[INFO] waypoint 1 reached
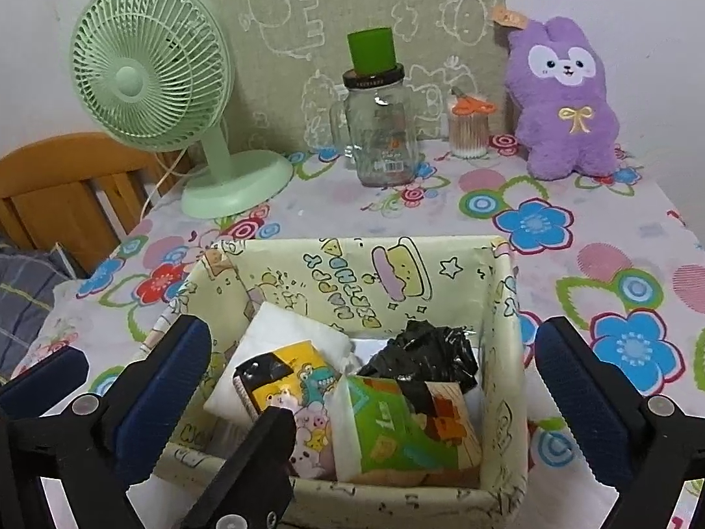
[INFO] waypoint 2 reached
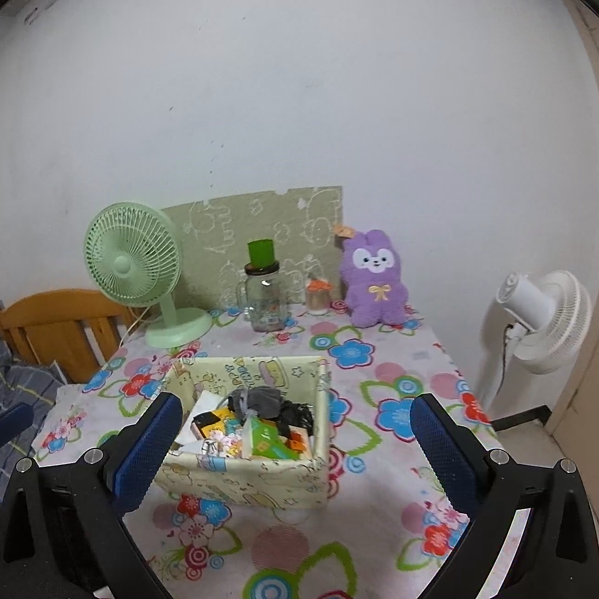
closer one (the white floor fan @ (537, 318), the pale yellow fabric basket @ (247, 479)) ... The pale yellow fabric basket.
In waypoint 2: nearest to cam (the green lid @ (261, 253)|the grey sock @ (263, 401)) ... The grey sock.
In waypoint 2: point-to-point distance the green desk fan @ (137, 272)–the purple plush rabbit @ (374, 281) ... 462 mm.
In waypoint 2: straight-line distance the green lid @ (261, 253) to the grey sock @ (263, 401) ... 319 mm.
